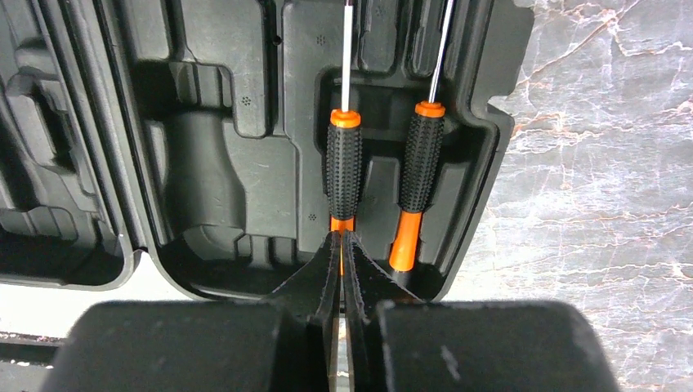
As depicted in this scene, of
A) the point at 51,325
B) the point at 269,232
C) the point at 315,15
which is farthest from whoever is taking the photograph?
the point at 51,325

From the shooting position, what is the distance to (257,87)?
0.428 feet

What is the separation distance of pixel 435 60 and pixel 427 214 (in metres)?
0.063

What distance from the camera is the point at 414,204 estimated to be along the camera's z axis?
5.90 inches

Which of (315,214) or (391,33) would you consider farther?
(315,214)

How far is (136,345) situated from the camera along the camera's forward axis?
3.2 centimetres

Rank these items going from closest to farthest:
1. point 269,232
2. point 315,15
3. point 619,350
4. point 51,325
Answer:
point 315,15 < point 269,232 < point 619,350 < point 51,325

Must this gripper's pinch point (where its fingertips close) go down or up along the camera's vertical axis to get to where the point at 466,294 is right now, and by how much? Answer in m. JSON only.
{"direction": "down", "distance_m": 0.040}

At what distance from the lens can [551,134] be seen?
6.17 inches

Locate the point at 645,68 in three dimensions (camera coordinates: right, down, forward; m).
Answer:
(0.121, -0.052, 0.141)

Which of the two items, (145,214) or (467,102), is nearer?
(467,102)

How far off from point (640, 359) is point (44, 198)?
363mm

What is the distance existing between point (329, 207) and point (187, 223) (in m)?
0.076

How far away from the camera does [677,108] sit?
14.8cm

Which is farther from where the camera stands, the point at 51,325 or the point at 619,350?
the point at 51,325

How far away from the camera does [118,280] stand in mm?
174

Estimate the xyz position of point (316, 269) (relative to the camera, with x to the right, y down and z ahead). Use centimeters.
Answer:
(-0.8, 2.0, 9.9)

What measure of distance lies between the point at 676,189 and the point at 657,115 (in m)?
0.042

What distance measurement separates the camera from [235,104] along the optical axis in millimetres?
134

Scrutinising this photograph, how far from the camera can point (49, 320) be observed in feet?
0.809

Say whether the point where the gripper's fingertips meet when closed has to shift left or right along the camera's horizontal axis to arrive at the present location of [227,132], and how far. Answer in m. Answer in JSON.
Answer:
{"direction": "left", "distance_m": 0.049}

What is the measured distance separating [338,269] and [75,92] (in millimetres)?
117

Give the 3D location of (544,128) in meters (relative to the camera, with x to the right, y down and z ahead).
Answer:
(0.089, -0.031, 0.155)

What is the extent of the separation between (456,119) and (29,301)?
295mm

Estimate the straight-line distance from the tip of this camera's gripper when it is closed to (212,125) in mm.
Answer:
74

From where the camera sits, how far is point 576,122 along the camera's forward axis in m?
0.153

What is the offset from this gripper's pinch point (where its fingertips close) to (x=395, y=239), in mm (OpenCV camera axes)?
(25, 2, 13)
